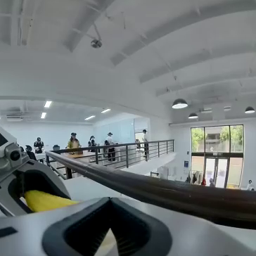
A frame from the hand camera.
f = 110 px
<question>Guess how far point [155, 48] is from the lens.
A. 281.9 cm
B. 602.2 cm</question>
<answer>A</answer>
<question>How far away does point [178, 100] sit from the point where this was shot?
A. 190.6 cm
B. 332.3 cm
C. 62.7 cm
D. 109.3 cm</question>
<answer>B</answer>
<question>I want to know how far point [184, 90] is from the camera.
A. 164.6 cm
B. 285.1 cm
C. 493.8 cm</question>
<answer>C</answer>
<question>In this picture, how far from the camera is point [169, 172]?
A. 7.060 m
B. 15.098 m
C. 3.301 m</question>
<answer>A</answer>
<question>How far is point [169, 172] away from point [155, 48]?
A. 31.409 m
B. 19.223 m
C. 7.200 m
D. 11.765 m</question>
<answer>C</answer>
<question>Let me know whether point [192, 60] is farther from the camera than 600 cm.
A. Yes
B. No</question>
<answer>B</answer>
